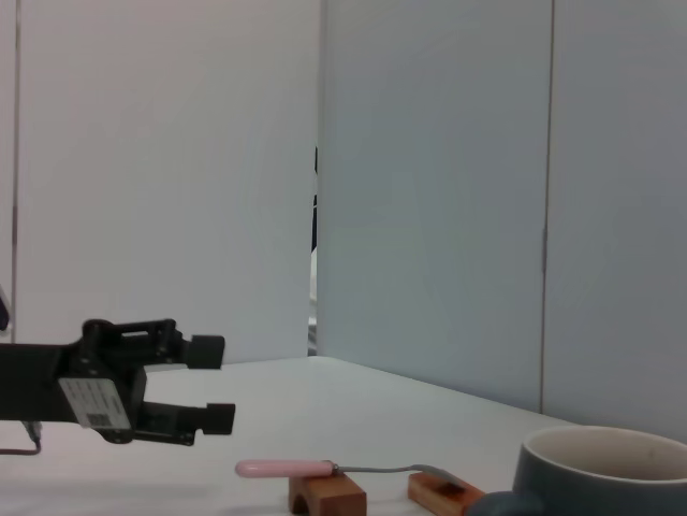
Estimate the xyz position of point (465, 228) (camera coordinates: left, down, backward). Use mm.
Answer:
(-141, -38, -798)

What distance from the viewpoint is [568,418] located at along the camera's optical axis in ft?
2.263

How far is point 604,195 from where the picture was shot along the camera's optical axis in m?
0.660

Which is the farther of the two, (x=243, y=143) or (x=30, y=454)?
(x=243, y=143)

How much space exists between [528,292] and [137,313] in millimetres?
497

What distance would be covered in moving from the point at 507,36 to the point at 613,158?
20.1 cm

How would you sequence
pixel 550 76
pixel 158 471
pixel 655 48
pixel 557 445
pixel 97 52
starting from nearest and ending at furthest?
1. pixel 557 445
2. pixel 158 471
3. pixel 655 48
4. pixel 550 76
5. pixel 97 52

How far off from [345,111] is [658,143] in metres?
0.473

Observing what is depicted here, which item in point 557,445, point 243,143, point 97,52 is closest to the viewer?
point 557,445

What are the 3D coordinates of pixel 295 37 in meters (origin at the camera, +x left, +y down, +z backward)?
(0.083, -0.333, -0.980)

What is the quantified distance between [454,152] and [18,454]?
567 mm

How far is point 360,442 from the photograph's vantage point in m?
0.576

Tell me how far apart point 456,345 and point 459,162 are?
0.743 ft

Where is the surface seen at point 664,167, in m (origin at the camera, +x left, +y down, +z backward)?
(-0.293, -0.086, -0.613)

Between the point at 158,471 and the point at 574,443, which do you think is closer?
the point at 574,443

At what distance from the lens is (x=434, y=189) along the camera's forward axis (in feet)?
2.742

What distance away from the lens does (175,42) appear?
0.875 meters

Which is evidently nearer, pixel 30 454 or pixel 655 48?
pixel 30 454

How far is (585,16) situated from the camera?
67.6cm

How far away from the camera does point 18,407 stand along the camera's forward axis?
381 mm

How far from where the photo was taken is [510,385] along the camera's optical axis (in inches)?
29.42

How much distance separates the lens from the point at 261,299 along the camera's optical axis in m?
0.961

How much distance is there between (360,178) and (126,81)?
338 millimetres
